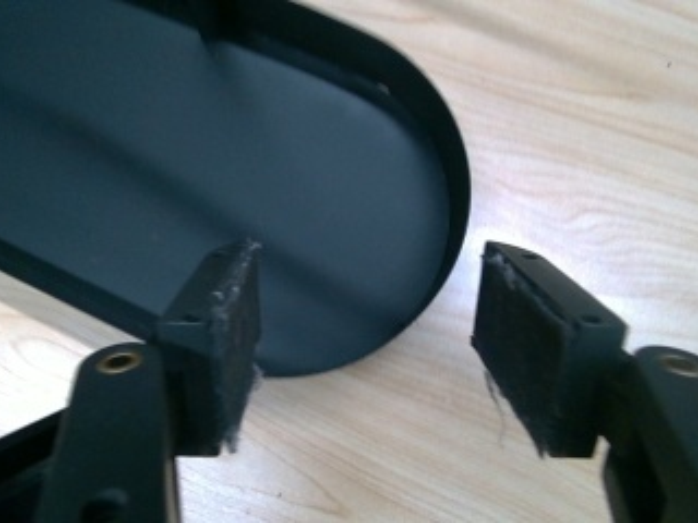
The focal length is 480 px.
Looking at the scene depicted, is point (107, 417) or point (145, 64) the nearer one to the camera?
point (107, 417)

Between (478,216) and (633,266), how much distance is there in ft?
0.235

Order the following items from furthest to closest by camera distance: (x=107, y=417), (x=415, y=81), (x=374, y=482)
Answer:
1. (x=415, y=81)
2. (x=374, y=482)
3. (x=107, y=417)

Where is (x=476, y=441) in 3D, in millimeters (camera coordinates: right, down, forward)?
(51, 72, 193)

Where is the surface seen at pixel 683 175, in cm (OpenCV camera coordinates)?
(15.7, -4.1, 22.8)

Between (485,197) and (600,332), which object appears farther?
(485,197)

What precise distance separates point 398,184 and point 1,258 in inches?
7.04

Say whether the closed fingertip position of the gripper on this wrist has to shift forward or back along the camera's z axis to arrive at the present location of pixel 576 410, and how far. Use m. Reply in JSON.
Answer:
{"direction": "back", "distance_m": 0.036}

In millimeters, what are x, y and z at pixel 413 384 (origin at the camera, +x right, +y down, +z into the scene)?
(26, 51, 197)

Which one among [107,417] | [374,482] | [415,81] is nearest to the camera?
[107,417]

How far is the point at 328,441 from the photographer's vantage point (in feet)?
0.623

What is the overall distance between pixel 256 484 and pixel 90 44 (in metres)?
0.221

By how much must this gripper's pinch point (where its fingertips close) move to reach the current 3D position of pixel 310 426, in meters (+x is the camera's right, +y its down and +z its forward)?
(-0.020, 0.060, 0.078)

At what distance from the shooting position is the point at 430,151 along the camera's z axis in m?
0.222

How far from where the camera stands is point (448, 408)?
0.195m

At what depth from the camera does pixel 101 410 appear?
0.059m

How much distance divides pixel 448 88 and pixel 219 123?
0.112m

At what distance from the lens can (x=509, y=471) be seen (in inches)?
7.50

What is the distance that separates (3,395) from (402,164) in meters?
0.197

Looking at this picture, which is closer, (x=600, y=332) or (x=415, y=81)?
(x=600, y=332)

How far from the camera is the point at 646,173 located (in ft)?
0.745

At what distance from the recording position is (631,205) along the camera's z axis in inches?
8.76

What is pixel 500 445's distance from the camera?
193 millimetres

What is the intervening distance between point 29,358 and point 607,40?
12.25 inches

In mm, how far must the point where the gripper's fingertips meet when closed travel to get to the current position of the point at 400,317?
93

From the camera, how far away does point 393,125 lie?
8.82 inches

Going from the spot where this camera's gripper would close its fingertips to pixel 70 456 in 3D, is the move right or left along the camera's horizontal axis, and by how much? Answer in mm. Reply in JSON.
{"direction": "left", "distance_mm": 36}
